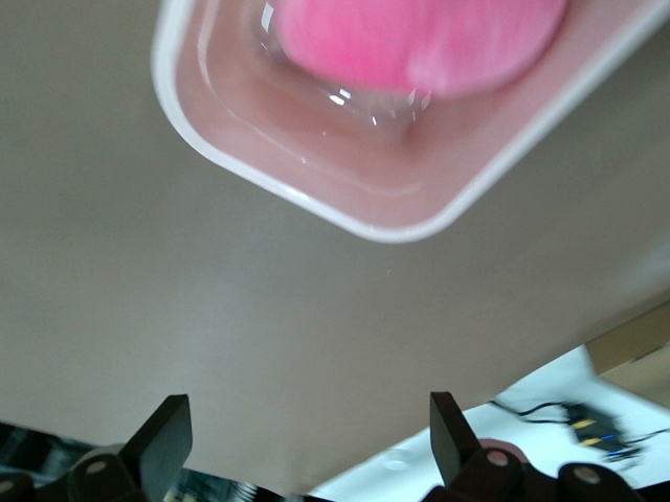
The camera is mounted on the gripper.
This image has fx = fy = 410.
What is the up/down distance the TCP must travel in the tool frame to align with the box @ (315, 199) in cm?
up: 8.3 centimeters
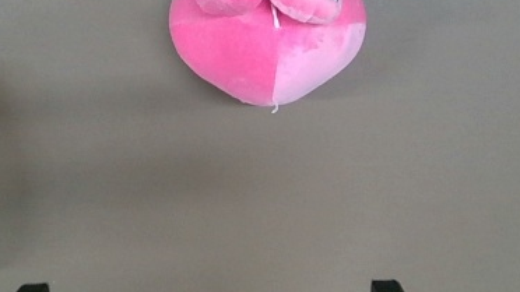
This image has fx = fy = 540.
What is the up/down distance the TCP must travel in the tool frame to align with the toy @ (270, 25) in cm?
up: 8.2 centimeters
